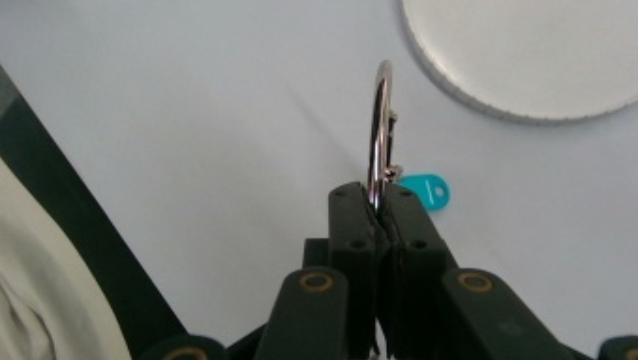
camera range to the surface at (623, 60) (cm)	21.2
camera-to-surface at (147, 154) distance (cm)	27.9
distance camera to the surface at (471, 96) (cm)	22.4
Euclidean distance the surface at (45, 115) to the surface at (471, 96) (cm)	28.8
